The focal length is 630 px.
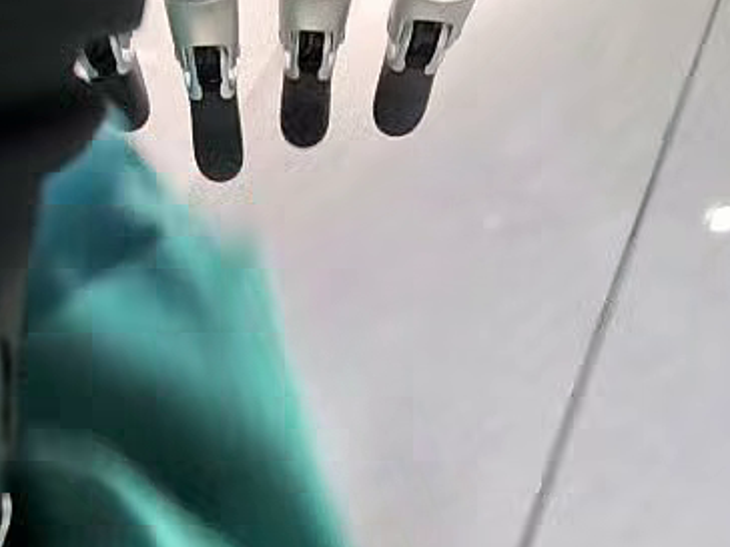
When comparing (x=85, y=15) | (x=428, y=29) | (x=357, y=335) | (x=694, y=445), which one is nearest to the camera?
(x=85, y=15)

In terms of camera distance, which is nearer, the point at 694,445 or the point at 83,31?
the point at 83,31

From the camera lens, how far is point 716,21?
0.624 m

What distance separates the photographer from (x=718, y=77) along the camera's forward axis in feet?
1.963

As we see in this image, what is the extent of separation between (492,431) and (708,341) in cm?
16.0

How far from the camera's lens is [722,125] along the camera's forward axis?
1.889 feet

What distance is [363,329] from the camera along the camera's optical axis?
54.3cm

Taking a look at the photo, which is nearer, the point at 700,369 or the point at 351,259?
the point at 700,369

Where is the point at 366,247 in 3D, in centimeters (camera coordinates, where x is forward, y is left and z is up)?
(57.3, 0.0, 2.3)

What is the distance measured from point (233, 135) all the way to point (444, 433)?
1.257 feet

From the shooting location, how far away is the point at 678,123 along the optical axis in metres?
0.591

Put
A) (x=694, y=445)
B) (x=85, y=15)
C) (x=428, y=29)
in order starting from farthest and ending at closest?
(x=694, y=445) → (x=428, y=29) → (x=85, y=15)

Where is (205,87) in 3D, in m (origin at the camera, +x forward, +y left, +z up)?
(0.160, 0.041, 0.049)

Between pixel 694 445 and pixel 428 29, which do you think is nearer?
pixel 428 29

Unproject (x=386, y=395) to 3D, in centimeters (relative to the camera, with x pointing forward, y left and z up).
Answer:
(51.9, -1.5, -9.9)

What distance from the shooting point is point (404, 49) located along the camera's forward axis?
16.5cm

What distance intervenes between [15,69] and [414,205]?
53.8cm

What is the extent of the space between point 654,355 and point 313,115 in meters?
0.403

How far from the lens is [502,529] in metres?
0.468

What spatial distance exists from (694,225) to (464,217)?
169 millimetres

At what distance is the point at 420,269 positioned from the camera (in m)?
0.562

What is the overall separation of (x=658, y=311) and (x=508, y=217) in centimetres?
13.4

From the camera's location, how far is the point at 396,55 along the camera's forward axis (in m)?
0.168
